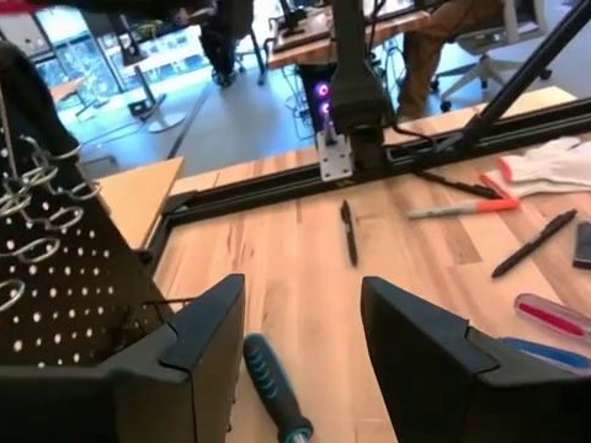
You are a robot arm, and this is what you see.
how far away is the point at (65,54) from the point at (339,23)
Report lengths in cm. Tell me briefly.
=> The distance from the point at (339,23) to the point at (65,54) is 462.2 centimetres.
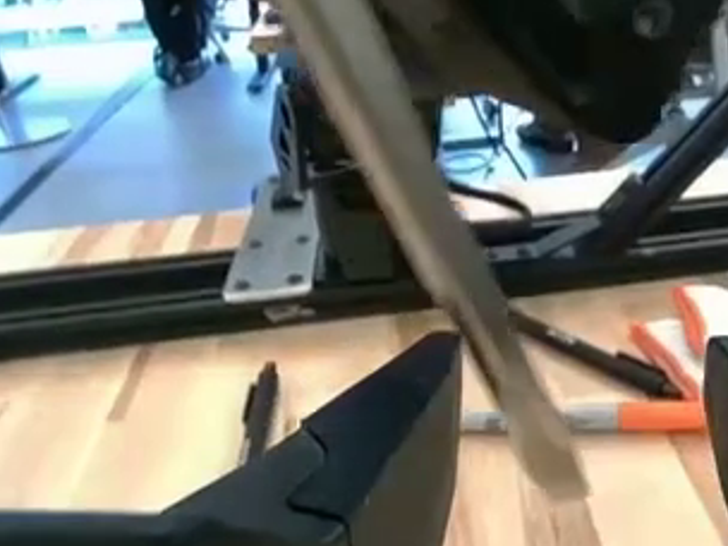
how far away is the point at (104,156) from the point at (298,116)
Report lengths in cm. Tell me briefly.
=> The distance from the point at (298,116) to the point at (104,156) is 313.4 centimetres.
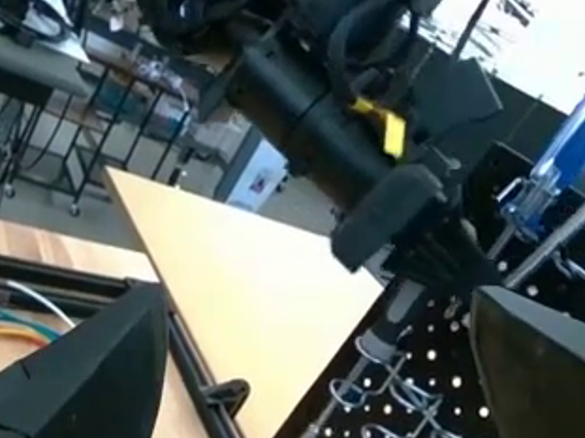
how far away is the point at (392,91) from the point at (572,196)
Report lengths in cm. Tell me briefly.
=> The distance from the point at (572,196) to the point at (392,91) is 12.4 centimetres.
